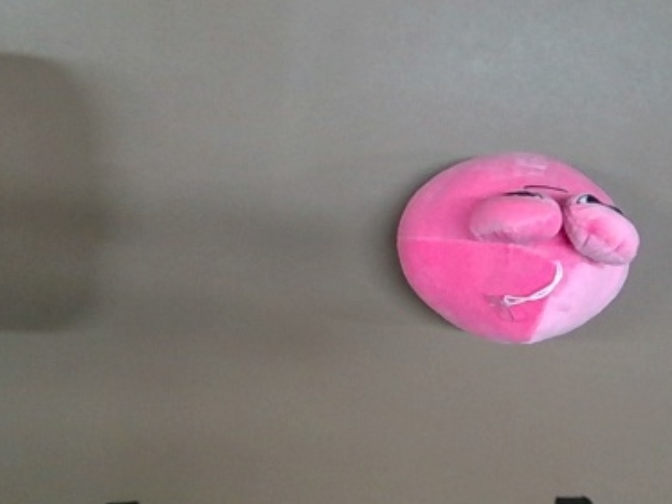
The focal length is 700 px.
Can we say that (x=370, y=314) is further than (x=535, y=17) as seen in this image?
Yes

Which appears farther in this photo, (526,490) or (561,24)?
(526,490)

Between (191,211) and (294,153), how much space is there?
0.359 feet

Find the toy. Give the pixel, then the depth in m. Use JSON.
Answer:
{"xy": [519, 245], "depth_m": 0.468}

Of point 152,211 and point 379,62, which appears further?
point 152,211

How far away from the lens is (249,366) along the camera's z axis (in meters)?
0.678

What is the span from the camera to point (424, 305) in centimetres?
64.9

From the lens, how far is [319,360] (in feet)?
2.196

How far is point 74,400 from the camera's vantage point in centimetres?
70.3

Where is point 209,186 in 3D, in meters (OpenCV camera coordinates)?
(-0.114, -0.060, 0.649)

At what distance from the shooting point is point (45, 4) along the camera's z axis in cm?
63.3

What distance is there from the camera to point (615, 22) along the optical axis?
23.01 inches

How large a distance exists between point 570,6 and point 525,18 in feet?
0.131

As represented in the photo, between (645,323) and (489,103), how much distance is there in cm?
25.3

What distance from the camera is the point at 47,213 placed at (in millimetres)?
670

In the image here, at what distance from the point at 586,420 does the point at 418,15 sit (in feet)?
1.342

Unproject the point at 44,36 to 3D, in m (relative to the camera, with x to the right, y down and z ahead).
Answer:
(-0.257, -0.190, 0.639)

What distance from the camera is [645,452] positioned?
0.653 meters
